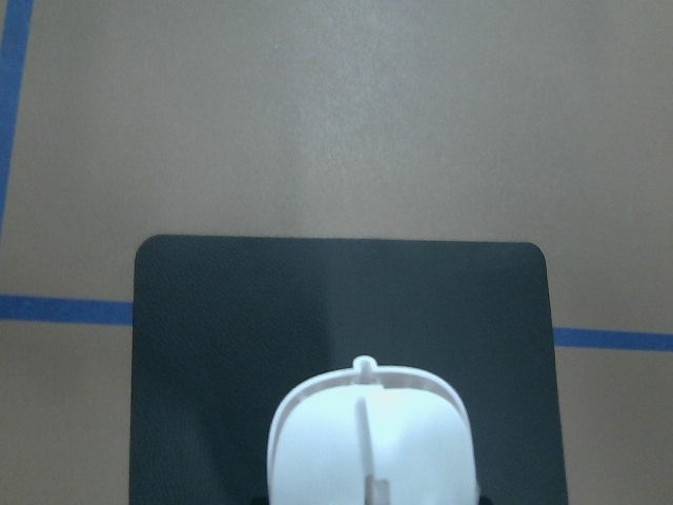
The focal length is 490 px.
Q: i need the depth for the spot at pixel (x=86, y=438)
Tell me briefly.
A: The spot at pixel (x=86, y=438) lies at roughly 194 mm from the camera.
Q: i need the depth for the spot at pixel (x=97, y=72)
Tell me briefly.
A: The spot at pixel (x=97, y=72) lies at roughly 221 mm from the camera.
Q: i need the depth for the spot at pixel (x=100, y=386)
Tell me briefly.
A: The spot at pixel (x=100, y=386) lies at roughly 199 mm from the camera.
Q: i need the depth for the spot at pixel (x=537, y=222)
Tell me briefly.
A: The spot at pixel (x=537, y=222) lies at roughly 255 mm from the camera.
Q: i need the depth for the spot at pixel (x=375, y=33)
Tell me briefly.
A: The spot at pixel (x=375, y=33) lies at roughly 257 mm from the camera.
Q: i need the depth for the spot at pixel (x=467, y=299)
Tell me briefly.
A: The spot at pixel (x=467, y=299) lies at roughly 238 mm from the camera.
